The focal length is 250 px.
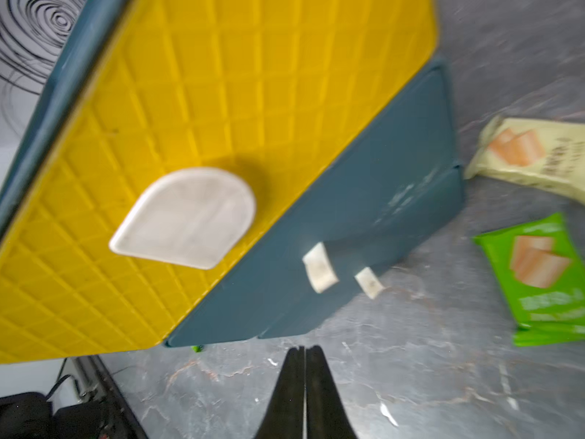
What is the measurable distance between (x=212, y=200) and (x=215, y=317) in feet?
0.302

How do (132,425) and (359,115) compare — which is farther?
(132,425)

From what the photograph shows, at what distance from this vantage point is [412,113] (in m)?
0.098

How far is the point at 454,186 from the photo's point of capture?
0.160 m

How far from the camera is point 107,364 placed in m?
0.510

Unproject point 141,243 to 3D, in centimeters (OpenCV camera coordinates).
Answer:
(-4.5, 0.6, 7.6)

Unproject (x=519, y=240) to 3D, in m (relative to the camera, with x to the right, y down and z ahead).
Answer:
(0.156, 0.013, 0.161)

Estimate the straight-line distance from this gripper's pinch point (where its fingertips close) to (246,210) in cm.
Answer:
5.8

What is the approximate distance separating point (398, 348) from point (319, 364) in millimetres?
155

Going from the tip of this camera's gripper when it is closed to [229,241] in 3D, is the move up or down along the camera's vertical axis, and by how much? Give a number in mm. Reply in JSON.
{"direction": "up", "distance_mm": 43}

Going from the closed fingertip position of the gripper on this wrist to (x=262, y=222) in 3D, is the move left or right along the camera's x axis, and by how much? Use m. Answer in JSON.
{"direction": "left", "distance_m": 0.018}

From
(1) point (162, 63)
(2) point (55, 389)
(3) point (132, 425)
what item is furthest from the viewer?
(2) point (55, 389)

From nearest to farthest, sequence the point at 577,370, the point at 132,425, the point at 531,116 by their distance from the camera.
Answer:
the point at 577,370 < the point at 531,116 < the point at 132,425

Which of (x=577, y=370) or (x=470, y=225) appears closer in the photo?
(x=577, y=370)

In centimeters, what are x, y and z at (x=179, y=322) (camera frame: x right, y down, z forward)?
(-5.9, 5.1, 13.3)

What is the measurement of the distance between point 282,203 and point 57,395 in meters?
0.789

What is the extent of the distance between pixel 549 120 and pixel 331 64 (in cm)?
21.7

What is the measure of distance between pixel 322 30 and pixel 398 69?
0.032m

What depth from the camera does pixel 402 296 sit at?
0.208 meters

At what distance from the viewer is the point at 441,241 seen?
7.92 inches

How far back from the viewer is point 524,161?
0.169 m

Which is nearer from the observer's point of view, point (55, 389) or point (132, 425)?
point (132, 425)

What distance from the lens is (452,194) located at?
0.167 m

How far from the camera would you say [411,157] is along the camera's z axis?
118 mm

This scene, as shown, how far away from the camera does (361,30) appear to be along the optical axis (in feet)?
0.224

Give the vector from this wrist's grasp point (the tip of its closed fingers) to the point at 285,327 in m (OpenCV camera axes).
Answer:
(-0.011, 0.034, 0.112)

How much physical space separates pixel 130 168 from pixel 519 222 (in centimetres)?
23.8
